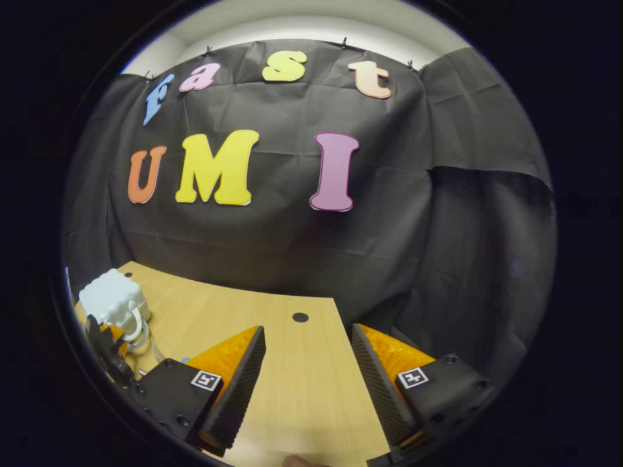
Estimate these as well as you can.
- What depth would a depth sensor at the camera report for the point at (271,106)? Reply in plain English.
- That's 26.6 inches.
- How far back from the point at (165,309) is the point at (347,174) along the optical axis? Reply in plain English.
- About 8.2 inches.
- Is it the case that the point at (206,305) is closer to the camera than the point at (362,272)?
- Yes
